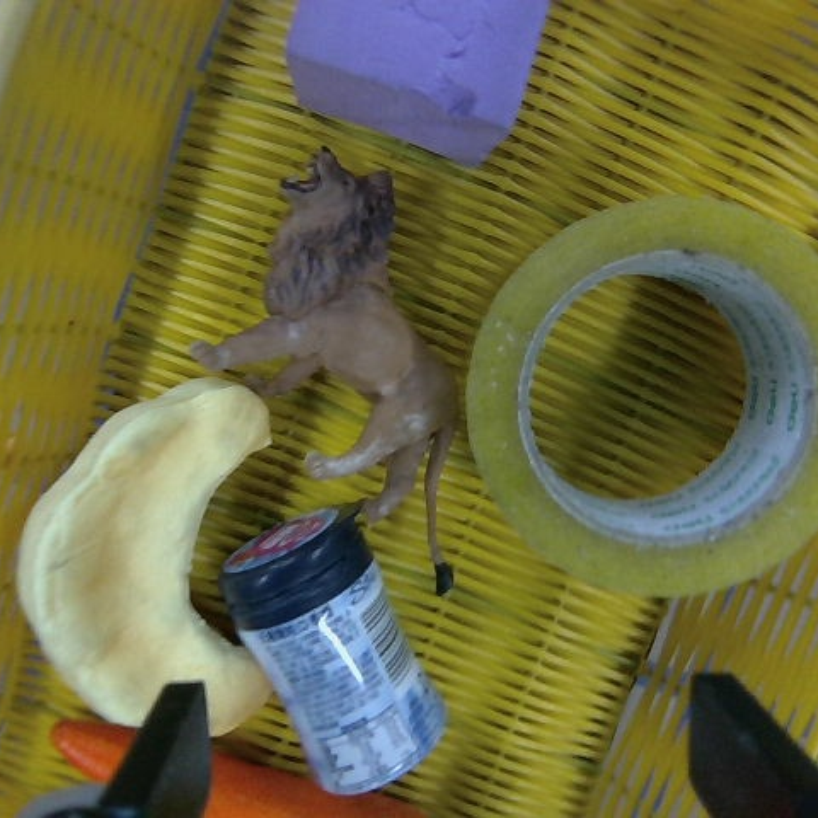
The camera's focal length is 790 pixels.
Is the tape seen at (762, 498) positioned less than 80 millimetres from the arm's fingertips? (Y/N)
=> N.
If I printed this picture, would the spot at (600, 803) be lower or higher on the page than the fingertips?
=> Lower.
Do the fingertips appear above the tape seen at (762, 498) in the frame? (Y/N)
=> N.
